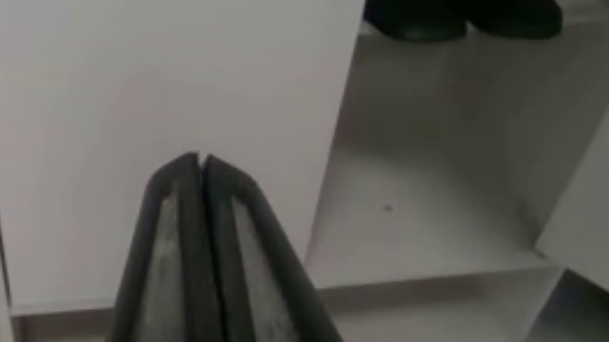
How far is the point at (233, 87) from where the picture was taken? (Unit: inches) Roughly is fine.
21 inches
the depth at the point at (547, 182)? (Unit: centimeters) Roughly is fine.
79 centimeters
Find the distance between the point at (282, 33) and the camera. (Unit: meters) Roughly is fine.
0.51 meters
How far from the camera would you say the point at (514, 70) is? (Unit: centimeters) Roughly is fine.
84 centimeters
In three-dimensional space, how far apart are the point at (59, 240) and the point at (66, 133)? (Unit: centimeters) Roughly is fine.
10 centimeters
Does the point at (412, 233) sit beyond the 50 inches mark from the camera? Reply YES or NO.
NO
